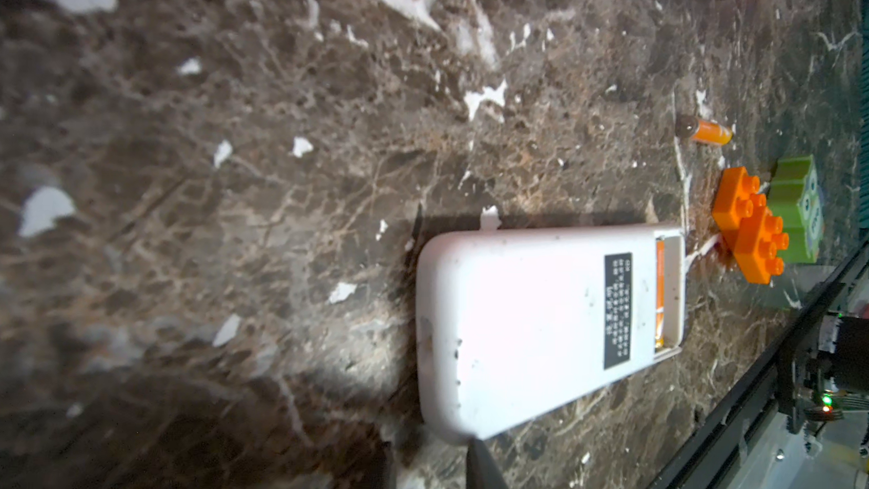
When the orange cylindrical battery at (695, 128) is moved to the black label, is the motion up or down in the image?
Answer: down
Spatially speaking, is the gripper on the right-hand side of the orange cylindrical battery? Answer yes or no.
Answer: no
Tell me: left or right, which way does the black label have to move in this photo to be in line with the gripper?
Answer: left
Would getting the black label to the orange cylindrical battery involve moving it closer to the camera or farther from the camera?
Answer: farther
